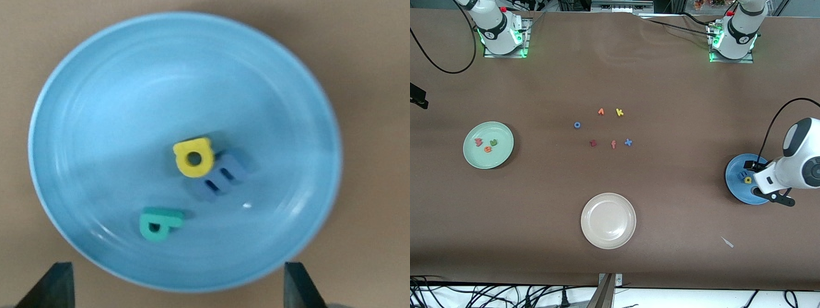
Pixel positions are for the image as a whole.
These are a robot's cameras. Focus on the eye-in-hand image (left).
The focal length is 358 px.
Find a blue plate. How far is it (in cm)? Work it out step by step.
Location: (135, 94)
Endpoints: (28, 152), (341, 152)
Apparent size = 341 - 28 = 313 px
Actual size ~ 19.5 cm
Distance from the camera = focal length * actual size / apparent size = 358 * 19.5 / 313 = 22.3 cm
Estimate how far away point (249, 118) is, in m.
0.231
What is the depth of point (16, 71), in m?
0.229
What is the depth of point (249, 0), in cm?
21.0
